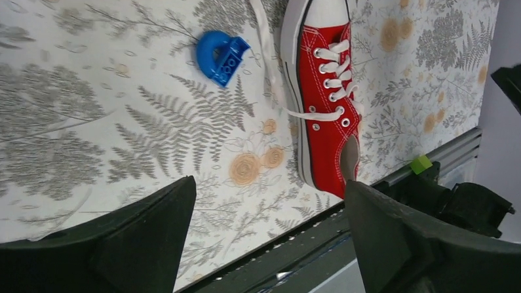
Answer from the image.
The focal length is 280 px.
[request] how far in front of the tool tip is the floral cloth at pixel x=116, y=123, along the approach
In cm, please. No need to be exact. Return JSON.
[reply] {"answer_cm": 9}
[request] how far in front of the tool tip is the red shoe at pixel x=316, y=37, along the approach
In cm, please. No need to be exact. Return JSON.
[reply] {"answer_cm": 19}
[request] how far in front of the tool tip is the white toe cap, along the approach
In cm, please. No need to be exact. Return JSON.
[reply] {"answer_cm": 20}
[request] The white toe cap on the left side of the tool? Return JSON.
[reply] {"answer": false}
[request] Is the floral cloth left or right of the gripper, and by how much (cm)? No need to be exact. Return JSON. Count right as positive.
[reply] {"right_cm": -13}
